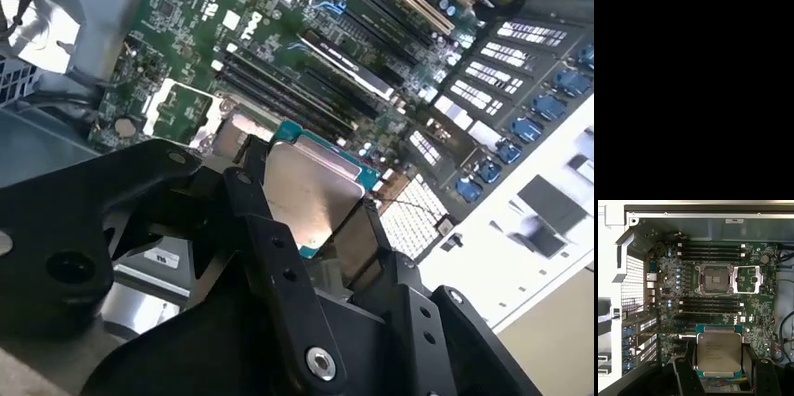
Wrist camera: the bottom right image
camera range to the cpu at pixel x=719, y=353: 15.5cm.
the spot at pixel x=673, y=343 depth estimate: 41.0cm.
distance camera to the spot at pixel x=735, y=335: 15.4cm.
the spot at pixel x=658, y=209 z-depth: 24.7cm.
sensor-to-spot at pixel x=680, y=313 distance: 40.1cm.
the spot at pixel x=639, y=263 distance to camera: 35.0cm.
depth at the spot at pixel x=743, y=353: 14.8cm.
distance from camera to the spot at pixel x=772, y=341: 38.2cm.
